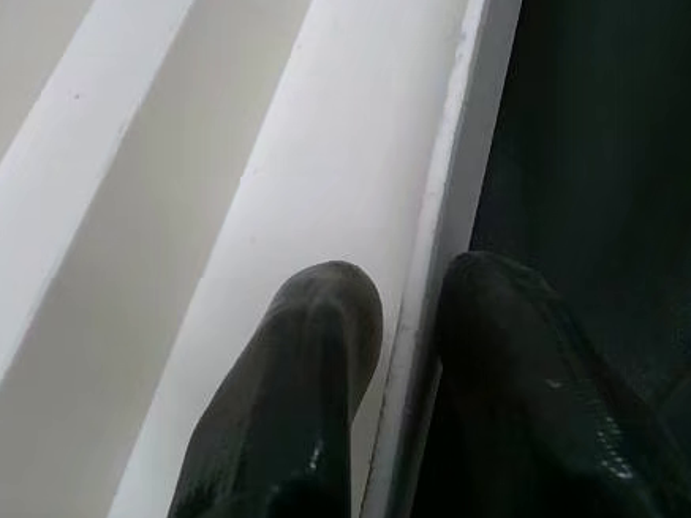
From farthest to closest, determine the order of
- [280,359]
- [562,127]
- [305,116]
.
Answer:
[305,116]
[562,127]
[280,359]

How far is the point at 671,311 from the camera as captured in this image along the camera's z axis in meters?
0.107

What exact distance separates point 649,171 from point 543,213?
0.84 inches

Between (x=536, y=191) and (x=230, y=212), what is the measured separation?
8.0 cm

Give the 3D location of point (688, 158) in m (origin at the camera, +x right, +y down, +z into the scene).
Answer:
(0.064, -0.019, 0.119)

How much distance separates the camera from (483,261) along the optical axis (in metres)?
0.083

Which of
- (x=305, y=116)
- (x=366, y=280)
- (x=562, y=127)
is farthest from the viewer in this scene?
(x=305, y=116)

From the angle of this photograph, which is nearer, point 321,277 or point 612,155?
point 321,277

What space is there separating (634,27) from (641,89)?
0.017 meters

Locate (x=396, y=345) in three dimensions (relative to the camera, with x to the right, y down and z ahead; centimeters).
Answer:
(0.7, 1.2, 8.9)

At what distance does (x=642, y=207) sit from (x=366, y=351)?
2.56 inches

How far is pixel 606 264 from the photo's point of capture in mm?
114

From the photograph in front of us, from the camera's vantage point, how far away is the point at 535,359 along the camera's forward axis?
70 millimetres

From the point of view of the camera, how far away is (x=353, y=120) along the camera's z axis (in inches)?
6.68

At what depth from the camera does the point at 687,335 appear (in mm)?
105

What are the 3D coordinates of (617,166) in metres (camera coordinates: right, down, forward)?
(0.052, -0.018, 0.123)

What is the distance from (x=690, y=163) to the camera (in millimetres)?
119

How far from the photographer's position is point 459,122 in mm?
116

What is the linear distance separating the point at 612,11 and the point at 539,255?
0.205 feet

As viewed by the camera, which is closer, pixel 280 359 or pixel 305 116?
pixel 280 359

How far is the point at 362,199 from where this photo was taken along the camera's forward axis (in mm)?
154

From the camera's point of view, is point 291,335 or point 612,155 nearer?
point 291,335

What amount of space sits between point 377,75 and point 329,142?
2.3cm
